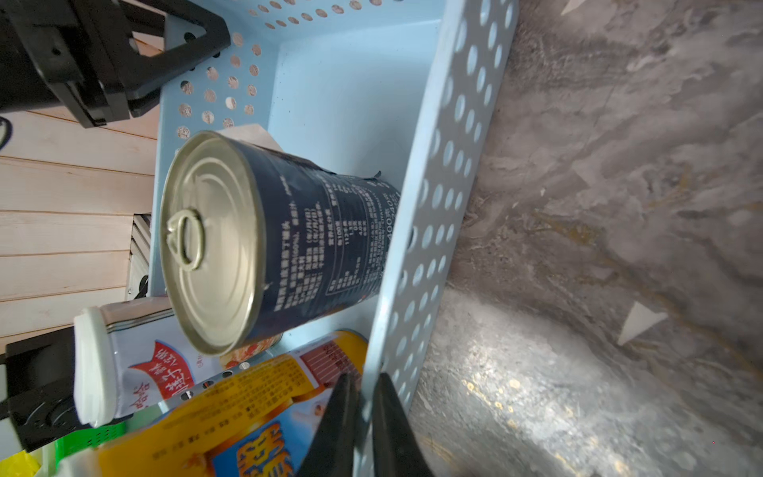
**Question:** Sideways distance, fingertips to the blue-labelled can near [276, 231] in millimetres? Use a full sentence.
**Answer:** Relative to the jaws, the side-to-side position of the blue-labelled can near [276, 231] is 26 millimetres to the left.

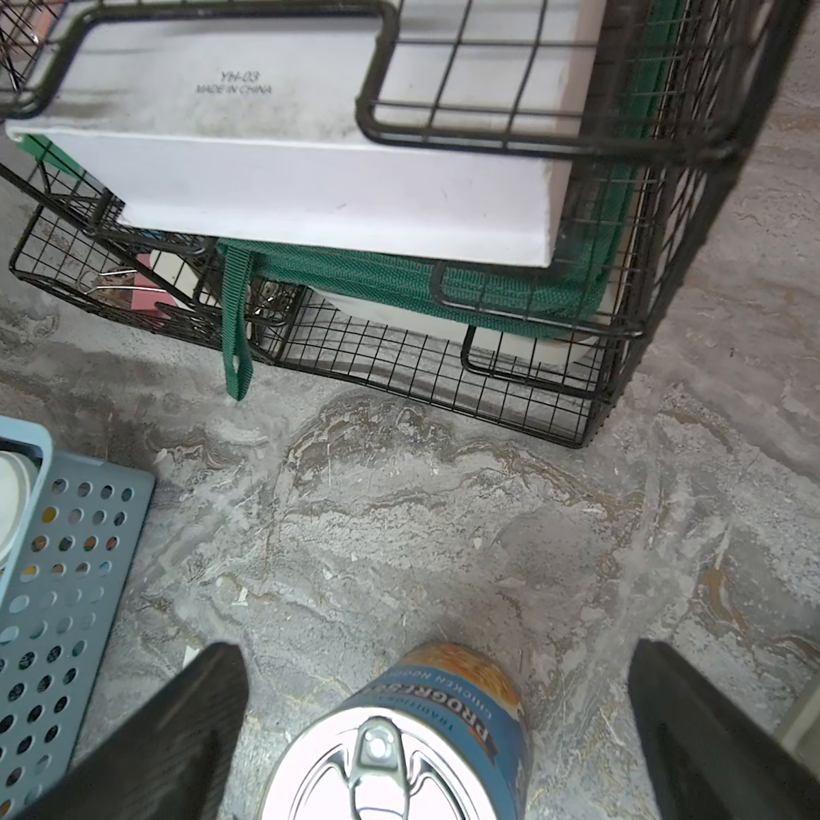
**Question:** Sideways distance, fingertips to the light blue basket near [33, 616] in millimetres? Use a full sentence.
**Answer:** Relative to the jaws, the side-to-side position of the light blue basket near [33, 616] is 231 millimetres to the left.

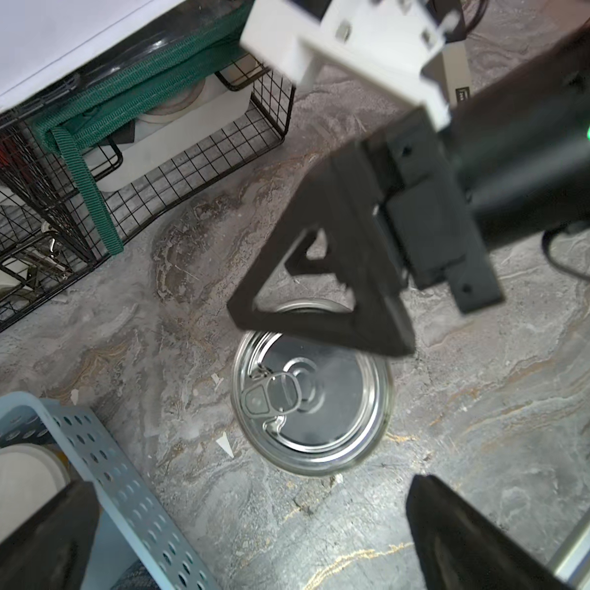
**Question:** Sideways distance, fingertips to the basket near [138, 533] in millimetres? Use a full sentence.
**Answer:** Relative to the jaws, the side-to-side position of the basket near [138, 533] is 64 millimetres to the left.

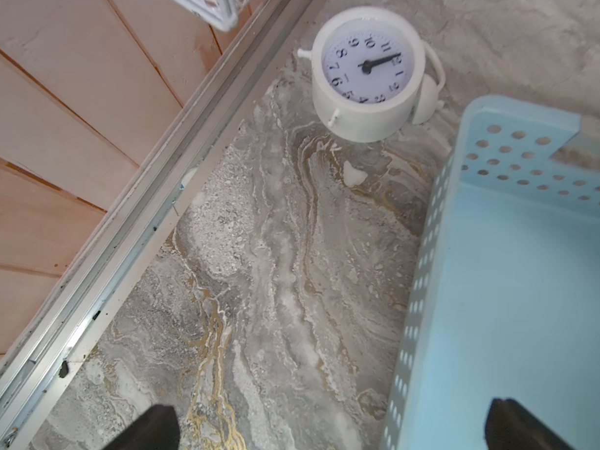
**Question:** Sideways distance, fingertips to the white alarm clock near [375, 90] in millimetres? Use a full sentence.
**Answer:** Relative to the jaws, the side-to-side position of the white alarm clock near [375, 90] is 32 millimetres to the right.

